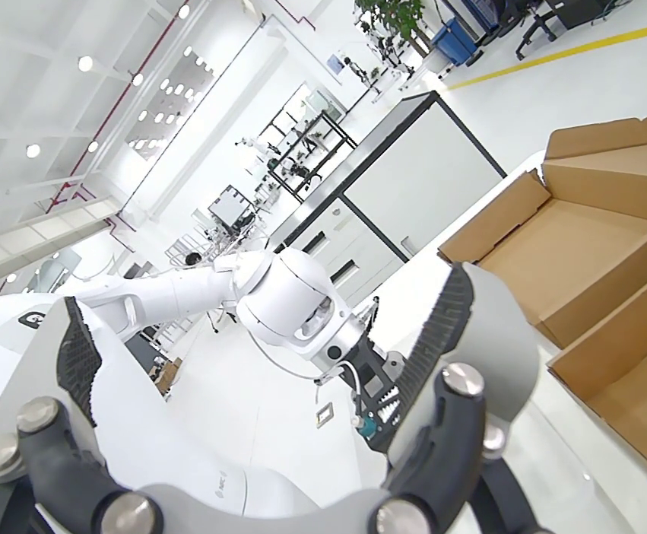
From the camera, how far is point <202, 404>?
3.55 m.

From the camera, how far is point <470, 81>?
4.48 m.

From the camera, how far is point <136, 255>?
5.60 m.

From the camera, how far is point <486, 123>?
3.30 m.

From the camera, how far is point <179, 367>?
4.53 m.

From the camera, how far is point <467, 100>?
4.04 m.

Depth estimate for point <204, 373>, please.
4.11 m.

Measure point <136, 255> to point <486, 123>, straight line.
5.13 m.

